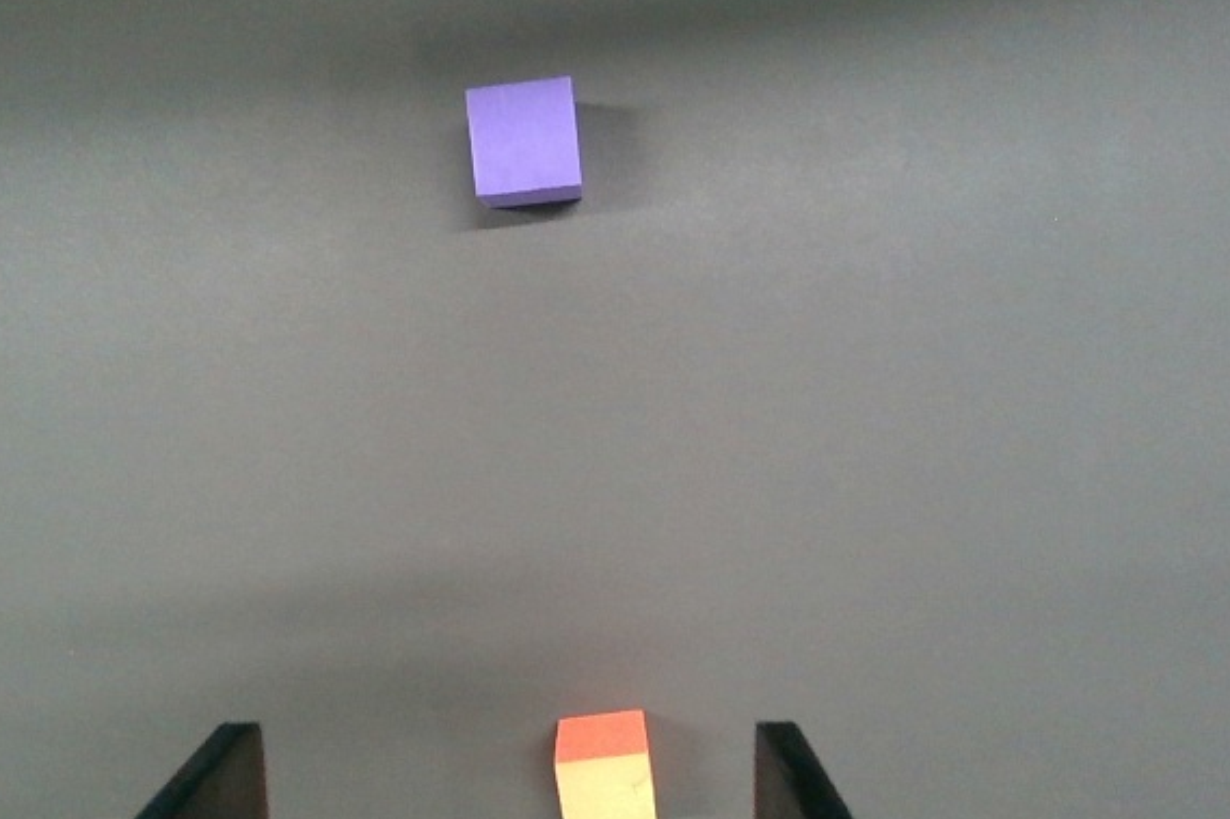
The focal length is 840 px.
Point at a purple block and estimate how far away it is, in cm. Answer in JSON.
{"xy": [526, 152], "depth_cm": 48.2}
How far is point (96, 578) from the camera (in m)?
0.600
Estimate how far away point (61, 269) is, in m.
0.563
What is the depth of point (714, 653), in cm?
58.2
